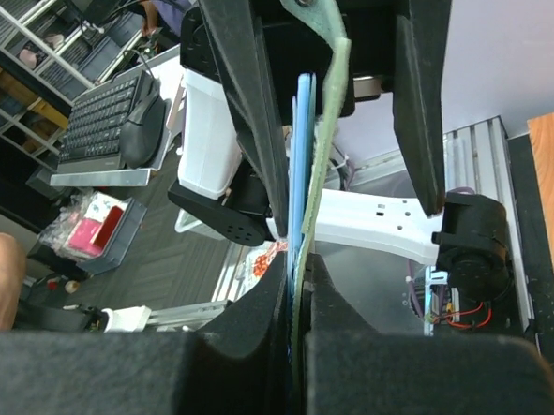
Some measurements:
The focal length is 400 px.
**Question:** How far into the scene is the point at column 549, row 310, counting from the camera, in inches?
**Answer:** ~17.0 in

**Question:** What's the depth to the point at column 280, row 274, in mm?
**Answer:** ~118 mm

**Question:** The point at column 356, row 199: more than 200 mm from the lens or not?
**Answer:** yes

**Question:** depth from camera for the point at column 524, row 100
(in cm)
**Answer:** ~60.2 cm

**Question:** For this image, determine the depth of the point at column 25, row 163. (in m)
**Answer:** ~4.156 m

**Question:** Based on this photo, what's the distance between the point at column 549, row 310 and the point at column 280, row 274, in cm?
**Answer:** ~45.4 cm

